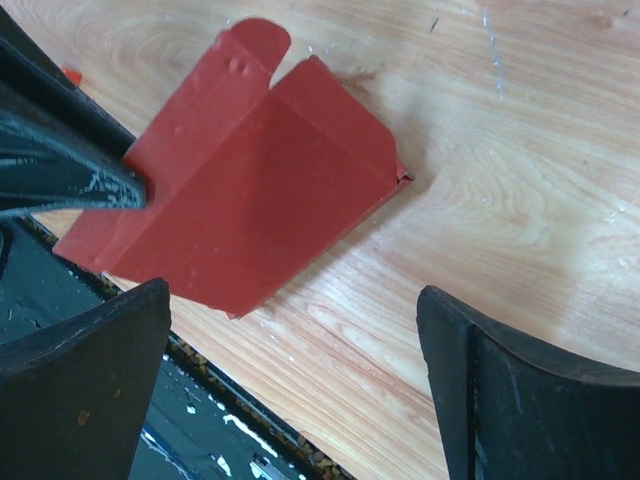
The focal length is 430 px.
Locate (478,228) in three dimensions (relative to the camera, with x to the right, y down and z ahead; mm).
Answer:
(77, -6, 212)

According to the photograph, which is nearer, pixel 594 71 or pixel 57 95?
pixel 57 95

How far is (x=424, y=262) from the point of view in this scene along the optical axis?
0.735ft

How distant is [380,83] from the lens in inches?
9.01

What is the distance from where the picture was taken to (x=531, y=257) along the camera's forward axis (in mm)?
202

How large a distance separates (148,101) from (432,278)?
0.762 feet

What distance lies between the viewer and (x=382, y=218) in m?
0.233

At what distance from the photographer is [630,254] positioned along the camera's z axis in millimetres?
185

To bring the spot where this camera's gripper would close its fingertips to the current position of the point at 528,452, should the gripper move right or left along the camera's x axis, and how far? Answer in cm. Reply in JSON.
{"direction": "right", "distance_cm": 4.4}

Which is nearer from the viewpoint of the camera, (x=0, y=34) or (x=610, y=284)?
(x=0, y=34)

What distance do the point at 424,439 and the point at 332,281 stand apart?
97 millimetres

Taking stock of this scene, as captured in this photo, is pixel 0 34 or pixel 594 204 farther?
pixel 594 204

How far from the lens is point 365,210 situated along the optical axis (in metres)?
0.208

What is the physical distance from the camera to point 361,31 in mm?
232

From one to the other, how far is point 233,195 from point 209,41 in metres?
0.153

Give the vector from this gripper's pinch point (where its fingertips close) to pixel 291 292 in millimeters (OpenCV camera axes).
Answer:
(-8, 15, 111)

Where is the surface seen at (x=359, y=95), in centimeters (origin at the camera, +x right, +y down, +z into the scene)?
(2.1, -7.9, 23.4)

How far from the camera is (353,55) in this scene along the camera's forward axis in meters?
0.234

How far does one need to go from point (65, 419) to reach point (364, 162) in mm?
142

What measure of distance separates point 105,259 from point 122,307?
0.082 m

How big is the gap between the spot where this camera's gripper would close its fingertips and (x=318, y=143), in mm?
61

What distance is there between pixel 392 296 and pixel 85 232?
0.152 metres

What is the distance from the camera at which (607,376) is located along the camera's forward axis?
0.220 ft

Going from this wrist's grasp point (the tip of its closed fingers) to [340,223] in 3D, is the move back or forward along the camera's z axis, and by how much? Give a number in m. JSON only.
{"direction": "forward", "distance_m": 0.060}

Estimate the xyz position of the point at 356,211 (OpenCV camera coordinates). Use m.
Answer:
(0.017, -0.014, 0.207)

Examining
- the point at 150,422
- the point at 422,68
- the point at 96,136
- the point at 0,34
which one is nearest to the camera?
the point at 0,34

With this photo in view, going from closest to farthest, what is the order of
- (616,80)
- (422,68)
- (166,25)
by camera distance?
(616,80) → (422,68) → (166,25)
